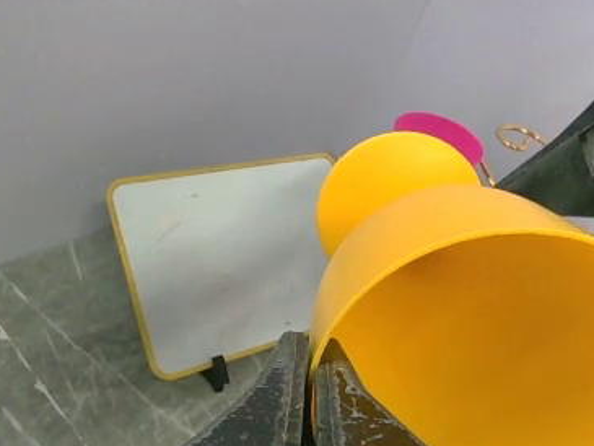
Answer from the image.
1. How do the point at (513, 427) and the point at (472, 293) compare, which is closer to the camera?
the point at (513, 427)
2. Which one is closer to the lens, the point at (241, 321) or the point at (396, 212), in this image?
the point at (396, 212)
3. how far is it the point at (321, 126) to the point at (241, 321)
[inches]
15.6in
4. The point at (2, 388) is how far from the point at (396, 212)? [inches]
22.4in
5. I'd like the distance from the camera to the point at (321, 126). [inches]
38.9in
6. Checking: how far is the point at (2, 388) from my camera right now? [inches]
24.1in
7. Please report the distance between the lens and the point at (589, 139). [inches]
11.3in
8. Roughly how far is the point at (589, 139) from the point at (513, 427) in the actual scene? [inches]
6.6in
